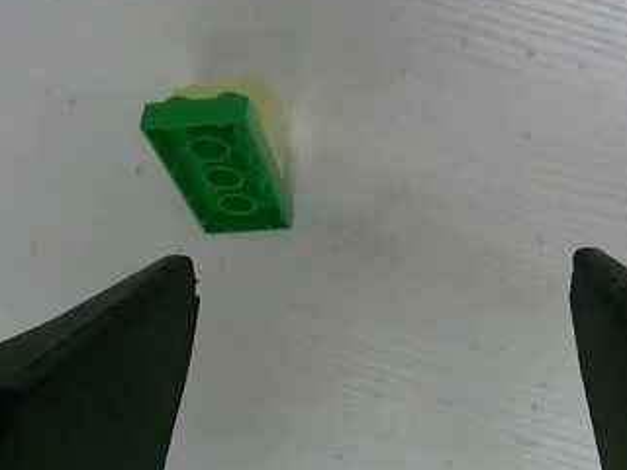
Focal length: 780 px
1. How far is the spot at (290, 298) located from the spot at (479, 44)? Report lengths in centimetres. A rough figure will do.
11 cm
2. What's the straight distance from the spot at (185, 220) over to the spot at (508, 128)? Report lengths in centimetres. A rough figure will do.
12 cm
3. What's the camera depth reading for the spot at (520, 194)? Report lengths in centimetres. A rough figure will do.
27 cm
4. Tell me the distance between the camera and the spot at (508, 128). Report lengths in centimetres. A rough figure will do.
26 cm
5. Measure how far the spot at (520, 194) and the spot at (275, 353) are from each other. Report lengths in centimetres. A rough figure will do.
11 cm
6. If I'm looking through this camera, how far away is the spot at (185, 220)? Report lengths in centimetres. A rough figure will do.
29 cm
